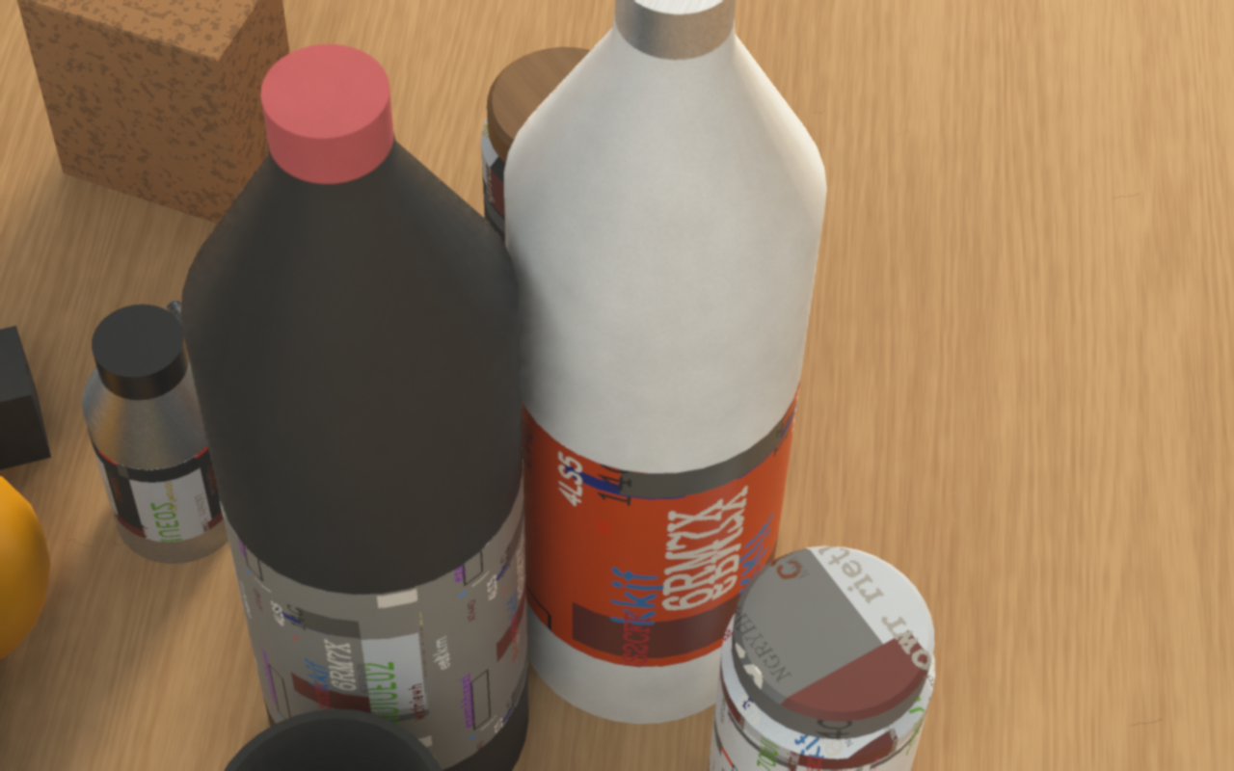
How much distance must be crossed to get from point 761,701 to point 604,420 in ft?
0.304

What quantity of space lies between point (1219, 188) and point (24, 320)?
48.0 cm

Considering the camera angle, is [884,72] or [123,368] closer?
[123,368]

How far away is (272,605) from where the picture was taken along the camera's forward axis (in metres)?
0.661

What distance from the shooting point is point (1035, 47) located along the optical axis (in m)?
0.981

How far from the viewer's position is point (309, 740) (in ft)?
2.193

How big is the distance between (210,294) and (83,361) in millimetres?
311

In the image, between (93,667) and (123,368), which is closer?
(123,368)

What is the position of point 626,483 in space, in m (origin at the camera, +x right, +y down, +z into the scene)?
(0.003, 0.028, 0.668)

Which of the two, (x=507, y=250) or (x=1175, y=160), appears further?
(x=1175, y=160)

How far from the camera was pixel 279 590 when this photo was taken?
0.649 metres

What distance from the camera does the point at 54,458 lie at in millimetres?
847

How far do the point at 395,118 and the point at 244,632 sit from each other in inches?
9.74

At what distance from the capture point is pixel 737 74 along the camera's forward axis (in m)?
0.582

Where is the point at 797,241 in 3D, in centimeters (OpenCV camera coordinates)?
(4.8, -3.8, 60.9)

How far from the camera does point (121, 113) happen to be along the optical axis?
2.886 feet

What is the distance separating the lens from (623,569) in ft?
2.319
